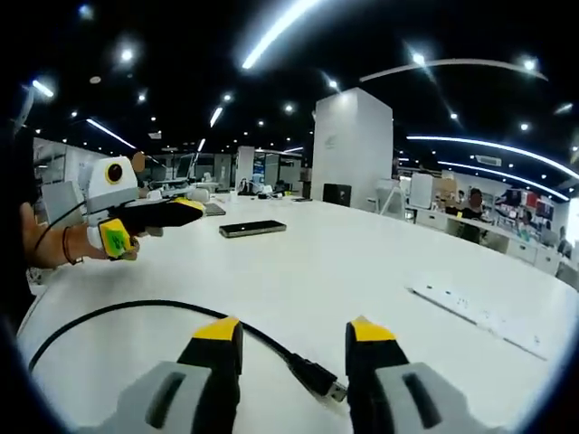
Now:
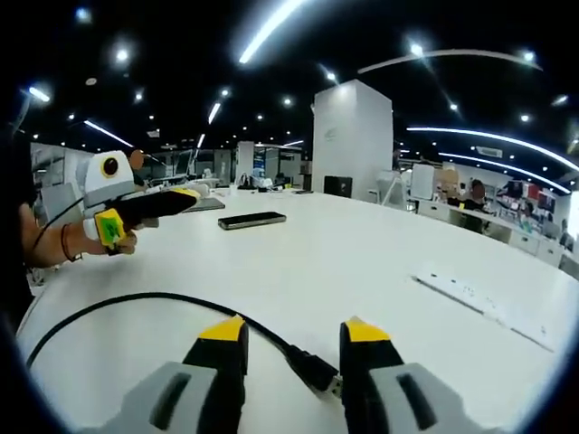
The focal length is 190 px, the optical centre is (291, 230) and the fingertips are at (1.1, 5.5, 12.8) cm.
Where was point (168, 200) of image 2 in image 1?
[174, 211]
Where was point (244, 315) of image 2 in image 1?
[245, 323]
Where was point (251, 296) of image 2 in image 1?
[253, 304]
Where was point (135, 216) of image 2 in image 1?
[138, 224]
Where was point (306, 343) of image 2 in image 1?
[307, 353]
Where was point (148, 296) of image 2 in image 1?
[151, 303]
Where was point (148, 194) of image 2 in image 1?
[153, 203]
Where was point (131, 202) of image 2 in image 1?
[135, 211]
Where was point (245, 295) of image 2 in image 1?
[246, 302]
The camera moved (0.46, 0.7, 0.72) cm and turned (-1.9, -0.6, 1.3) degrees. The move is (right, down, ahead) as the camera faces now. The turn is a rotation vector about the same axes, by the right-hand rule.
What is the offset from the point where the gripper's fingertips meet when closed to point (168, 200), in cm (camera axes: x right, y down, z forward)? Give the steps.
Match in image 1: (174, 211)
Lens distortion: too large to triangulate
Depth ≈ 16.4 cm
Right of the camera ≈ -12.6 cm
Down from the camera ≈ -3.2 cm
From the fingertips = (right, down, depth) − fingertips = (-12.6, -3.2, 16.4) − (1.1, 5.5, 12.8) = (-13.7, -8.7, 3.6) cm
Would closing now pinch that exact spot? no
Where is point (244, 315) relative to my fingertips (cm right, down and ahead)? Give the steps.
Match in image 1: (245, 323)
Lens distortion: too large to triangulate
Depth ≈ 16.4 cm
Right of the camera ≈ -4.4 cm
Down from the camera ≈ 8.0 cm
From the fingertips = (right, down, depth) − fingertips = (-4.4, 8.0, 16.4) − (1.1, 5.5, 12.8) = (-5.5, 2.5, 3.6) cm
Would closing now pinch that exact spot? no
